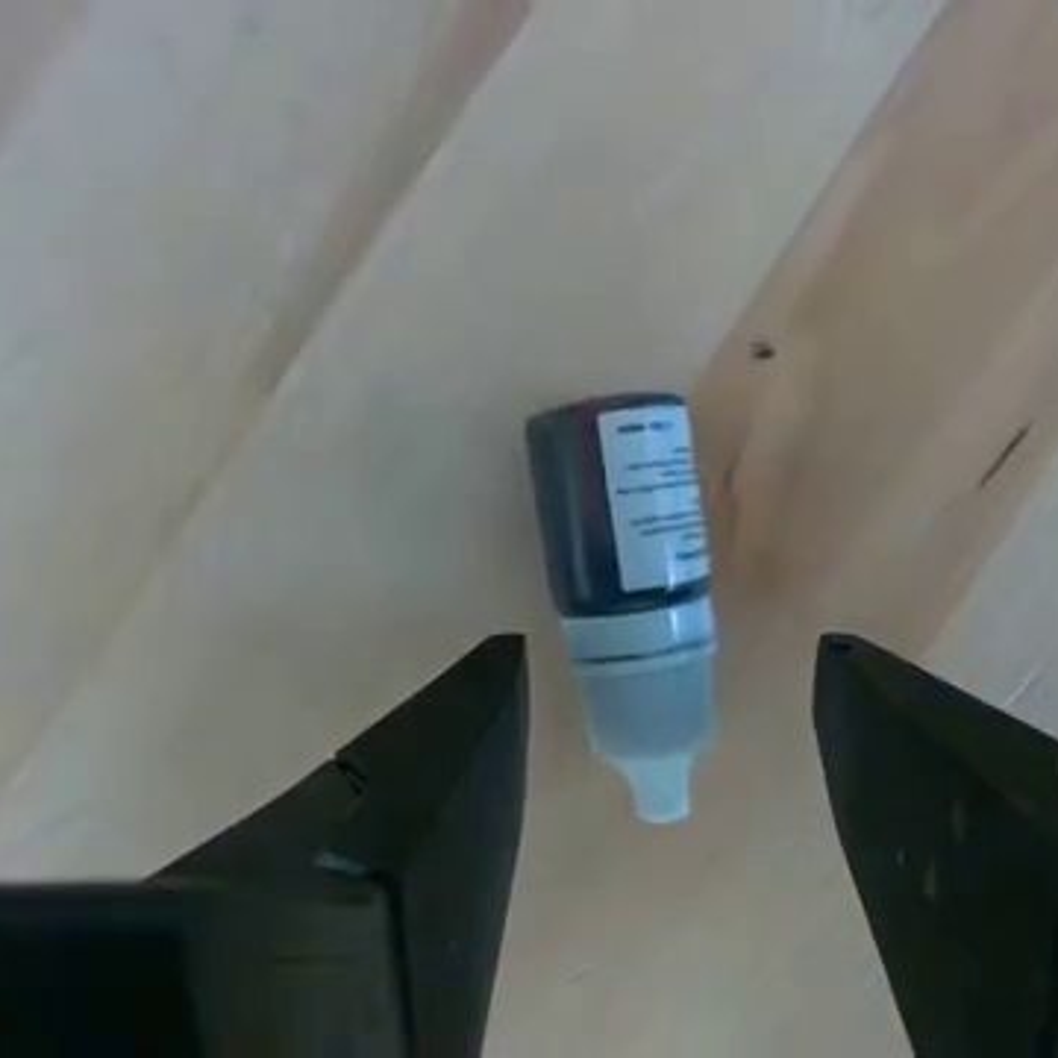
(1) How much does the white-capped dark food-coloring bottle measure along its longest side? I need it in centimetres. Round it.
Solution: 5 cm
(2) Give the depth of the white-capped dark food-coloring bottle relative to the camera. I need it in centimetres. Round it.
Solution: 10 cm
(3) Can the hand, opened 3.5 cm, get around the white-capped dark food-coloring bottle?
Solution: Yes
